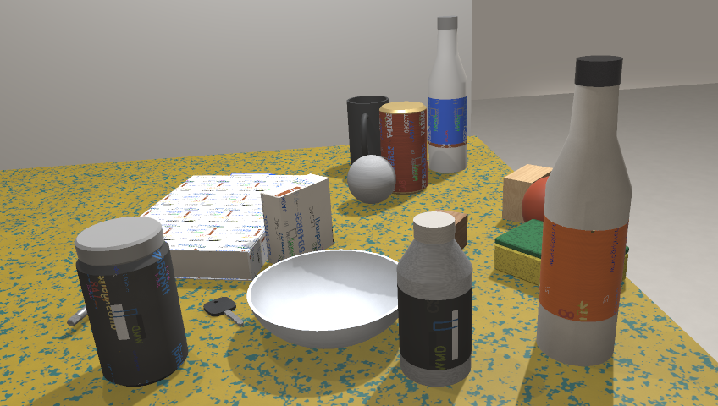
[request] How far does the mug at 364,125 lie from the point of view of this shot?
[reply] 35.5 inches
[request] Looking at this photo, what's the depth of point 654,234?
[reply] 97.4 inches
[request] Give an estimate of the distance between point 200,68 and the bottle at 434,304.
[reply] 33.6 inches
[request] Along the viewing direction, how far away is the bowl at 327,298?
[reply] 22.5 inches
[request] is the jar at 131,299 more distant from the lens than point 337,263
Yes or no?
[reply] No
